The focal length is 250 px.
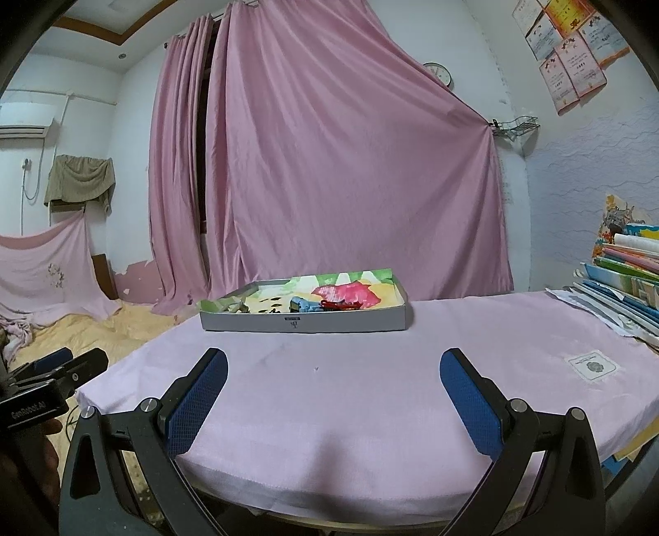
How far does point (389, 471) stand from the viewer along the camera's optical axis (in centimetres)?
12.8

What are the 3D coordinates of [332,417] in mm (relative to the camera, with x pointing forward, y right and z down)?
(190, 0, 118)

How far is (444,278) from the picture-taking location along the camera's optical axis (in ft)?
3.618

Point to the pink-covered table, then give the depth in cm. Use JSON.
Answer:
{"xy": [370, 391], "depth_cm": 22.4}

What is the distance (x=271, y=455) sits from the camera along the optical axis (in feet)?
0.487

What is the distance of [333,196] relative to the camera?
118.3 cm

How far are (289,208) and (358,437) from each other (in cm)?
116.5

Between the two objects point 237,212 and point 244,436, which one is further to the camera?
point 237,212

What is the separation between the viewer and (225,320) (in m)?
0.386

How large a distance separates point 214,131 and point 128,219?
1278mm

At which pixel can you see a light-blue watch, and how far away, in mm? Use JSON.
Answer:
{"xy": [302, 306], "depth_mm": 381}

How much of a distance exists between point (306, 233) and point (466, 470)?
3.837 feet

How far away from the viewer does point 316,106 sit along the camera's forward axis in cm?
111.2

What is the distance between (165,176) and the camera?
1445mm

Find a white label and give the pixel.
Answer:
(594,364)

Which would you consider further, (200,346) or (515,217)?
(515,217)

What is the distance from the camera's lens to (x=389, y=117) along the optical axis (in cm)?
105.9

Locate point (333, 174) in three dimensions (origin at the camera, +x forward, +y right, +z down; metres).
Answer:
(1.170, 0.004, -0.504)

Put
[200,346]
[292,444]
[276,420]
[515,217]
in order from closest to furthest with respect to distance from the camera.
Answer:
[292,444] → [276,420] → [200,346] → [515,217]

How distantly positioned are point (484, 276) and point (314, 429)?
121.7 centimetres
